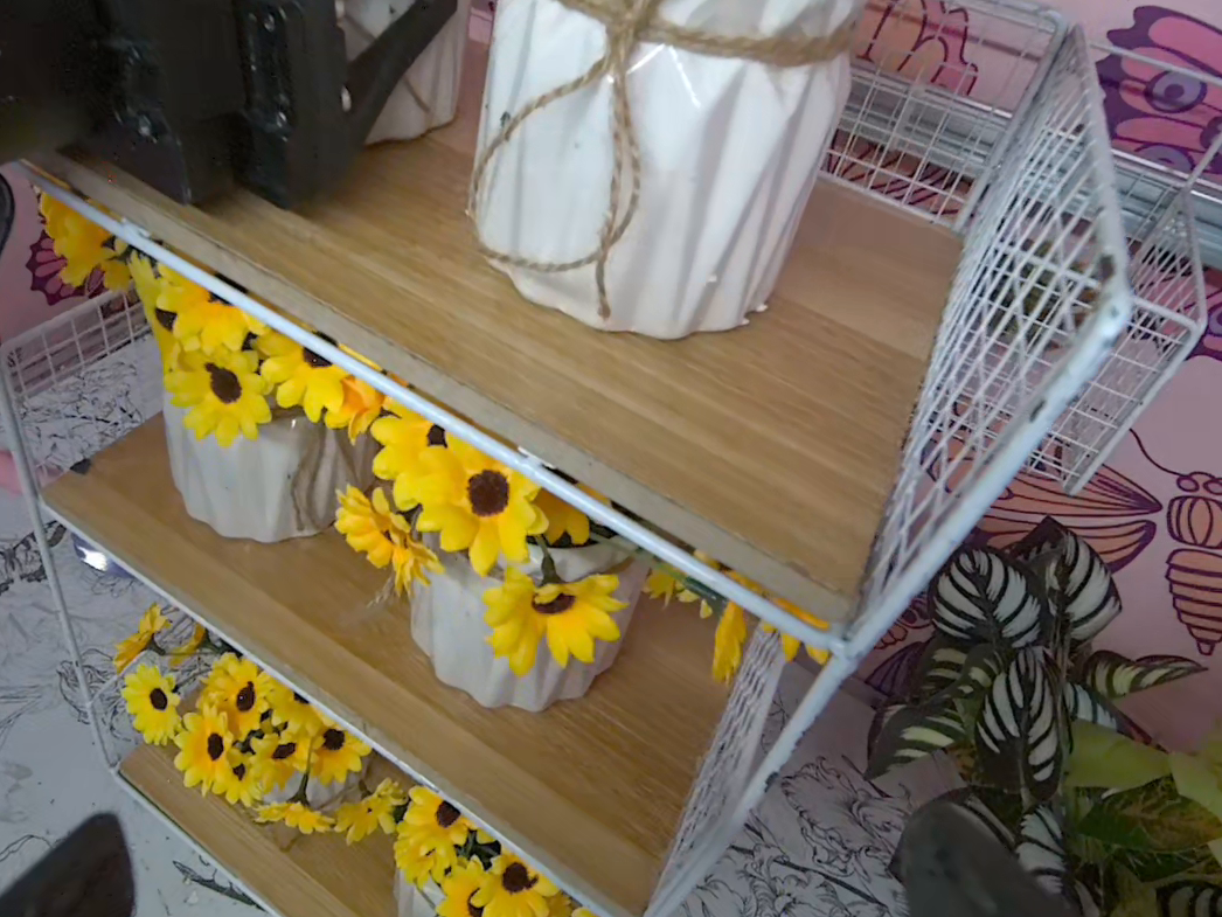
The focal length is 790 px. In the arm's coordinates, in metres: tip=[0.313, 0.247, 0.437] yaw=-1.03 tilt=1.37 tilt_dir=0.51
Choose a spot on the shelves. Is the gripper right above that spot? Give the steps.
Shelves: pixel (688, 404)
Where the gripper would land: below the image
Error right in the image ≈ 0.040 m
Error up in the image ≈ 0.103 m
Image right, in the arm's axes = (cos(yaw), sin(yaw)) = (cos(-1.03), sin(-1.03)) = (0.515, -0.857)
Image up, in the arm's axes = (-sin(yaw), cos(yaw)) = (0.857, 0.515)
Move = error right × image right + error up × image up = 0.040 × (0.515, -0.857) + 0.103 × (0.857, 0.515) = (0.109, 0.019) m
Target = tip + move = (0.313, 0.247) + (0.109, 0.019) = (0.422, 0.266) m
Distance to move = √(0.109² + 0.019²) = 0.111 m
Lined up (within 0.02 m)? 0.111 ≥ 0.02, so no
